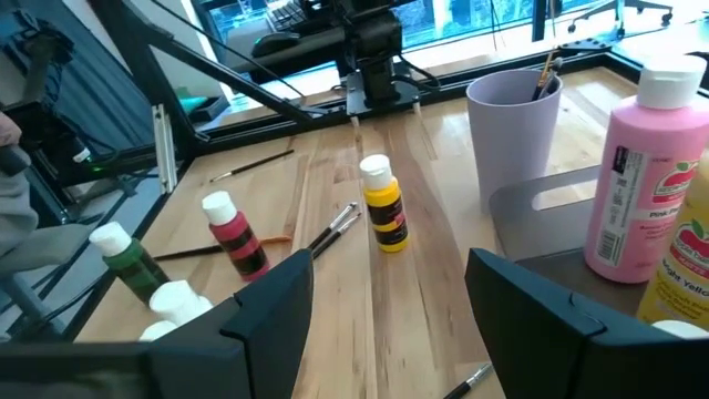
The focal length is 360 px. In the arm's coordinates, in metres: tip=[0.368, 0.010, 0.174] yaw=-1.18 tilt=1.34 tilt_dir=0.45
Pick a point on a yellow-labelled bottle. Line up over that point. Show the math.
Yellow-labelled bottle: at (382, 193)
Where the gripper would land: below the picture
Error right in the picture ≈ -0.017 m
Error up in the picture ≈ 0.187 m
Picture right, in the arm's axes = (cos(yaw), sin(yaw)) = (cos(-1.18), sin(-1.18)) = (0.381, -0.925)
Picture up, in the arm's axes = (-sin(yaw), cos(yaw)) = (0.925, 0.381)
Move = error right × picture right + error up × picture up = -0.017 × (0.381, -0.925) + 0.187 × (0.925, 0.381) = (0.166, 0.087) m
Target = tip + move = (0.368, 0.010) + (0.166, 0.087) = (0.534, 0.097) m
Length of the move = √(0.166² + 0.087²) = 0.187 m
Already lined up (within 0.02 m)? 0.187 ≥ 0.02, so no
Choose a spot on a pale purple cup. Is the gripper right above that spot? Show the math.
Pale purple cup: at (513, 121)
Where the gripper would land: below the picture
Error right in the picture ≈ 0.097 m
Error up in the picture ≈ 0.189 m
Picture right, in the arm's axes = (cos(yaw), sin(yaw)) = (cos(-1.18), sin(-1.18)) = (0.381, -0.925)
Picture up, in the arm's axes = (-sin(yaw), cos(yaw)) = (0.925, 0.381)
Move = error right × picture right + error up × picture up = 0.097 × (0.381, -0.925) + 0.189 × (0.925, 0.381) = (0.212, -0.018) m
Target = tip + move = (0.368, 0.010) + (0.212, -0.018) = (0.580, -0.008) m
Length of the move = √(0.212² + (-0.018)²) = 0.213 m
Lined up (within 0.02 m)? 0.213 ≥ 0.02, so no
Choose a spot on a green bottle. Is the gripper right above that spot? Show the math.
Green bottle: at (129, 261)
Where the gripper would land: below the picture
Error right in the picture ≈ -0.263 m
Error up in the picture ≈ 0.165 m
Picture right, in the arm's axes = (cos(yaw), sin(yaw)) = (cos(-1.18), sin(-1.18)) = (0.381, -0.925)
Picture up, in the arm's axes = (-sin(yaw), cos(yaw)) = (0.925, 0.381)
Move = error right × picture right + error up × picture up = -0.263 × (0.381, -0.925) + 0.165 × (0.925, 0.381) = (0.052, 0.306) m
Target = tip + move = (0.368, 0.010) + (0.052, 0.306) = (0.420, 0.316) m
Length of the move = √(0.052² + 0.306²) = 0.310 m
Lined up (within 0.02 m)? 0.310 ≥ 0.02, so no
